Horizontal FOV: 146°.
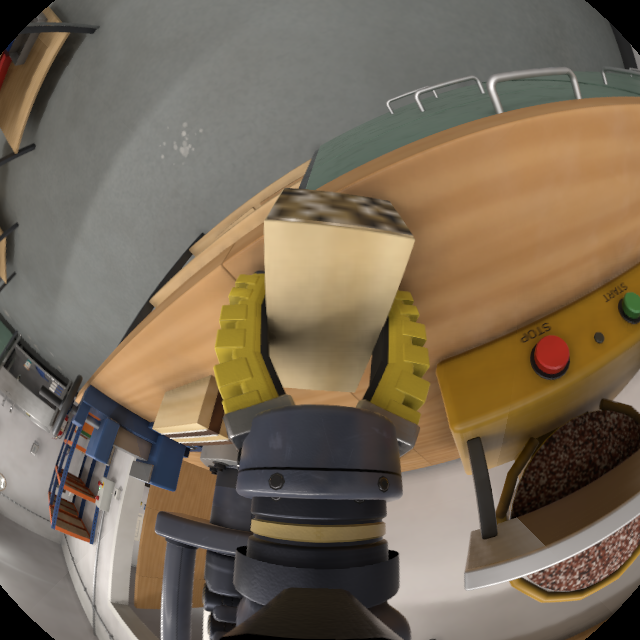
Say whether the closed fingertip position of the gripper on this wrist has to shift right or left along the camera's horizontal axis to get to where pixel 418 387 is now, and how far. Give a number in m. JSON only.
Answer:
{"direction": "right", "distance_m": 0.033}

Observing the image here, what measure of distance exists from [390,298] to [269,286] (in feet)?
0.153

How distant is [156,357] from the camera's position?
0.201 meters

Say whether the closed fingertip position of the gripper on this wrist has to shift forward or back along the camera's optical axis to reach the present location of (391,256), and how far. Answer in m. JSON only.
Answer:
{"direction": "back", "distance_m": 0.041}

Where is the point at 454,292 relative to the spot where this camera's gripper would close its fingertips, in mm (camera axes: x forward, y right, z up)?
(18, 82, 12)

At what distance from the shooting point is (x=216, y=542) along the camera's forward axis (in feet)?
0.712

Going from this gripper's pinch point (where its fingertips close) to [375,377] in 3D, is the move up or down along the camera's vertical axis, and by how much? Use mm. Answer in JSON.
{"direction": "down", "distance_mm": 25}

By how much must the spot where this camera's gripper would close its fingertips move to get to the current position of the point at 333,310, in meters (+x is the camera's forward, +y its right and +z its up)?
(-0.023, 0.003, -0.001)

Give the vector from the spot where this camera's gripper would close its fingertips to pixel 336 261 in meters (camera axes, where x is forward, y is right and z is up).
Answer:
(-0.039, 0.004, 0.015)

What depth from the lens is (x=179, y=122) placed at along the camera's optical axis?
641 mm

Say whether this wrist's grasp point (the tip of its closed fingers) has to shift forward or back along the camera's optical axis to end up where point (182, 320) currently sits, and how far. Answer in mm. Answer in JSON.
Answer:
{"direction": "forward", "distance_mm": 42}

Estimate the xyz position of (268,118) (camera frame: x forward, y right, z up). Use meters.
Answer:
(0.672, -0.182, 0.712)

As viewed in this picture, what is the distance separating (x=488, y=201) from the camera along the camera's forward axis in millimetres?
97

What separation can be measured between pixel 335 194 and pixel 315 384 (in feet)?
0.329

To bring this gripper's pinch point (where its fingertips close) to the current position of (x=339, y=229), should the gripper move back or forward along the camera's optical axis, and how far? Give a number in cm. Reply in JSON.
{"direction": "back", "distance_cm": 4.7}

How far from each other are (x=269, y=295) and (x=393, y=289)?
0.155 feet

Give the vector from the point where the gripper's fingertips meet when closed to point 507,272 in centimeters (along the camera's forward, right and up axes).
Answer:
(0.3, 11.7, 2.5)

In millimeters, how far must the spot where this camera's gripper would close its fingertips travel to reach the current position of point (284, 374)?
42

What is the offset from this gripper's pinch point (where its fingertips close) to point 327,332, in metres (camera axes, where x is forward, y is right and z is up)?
(-0.014, 0.001, -0.010)

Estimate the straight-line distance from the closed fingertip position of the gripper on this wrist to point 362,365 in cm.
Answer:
3.5
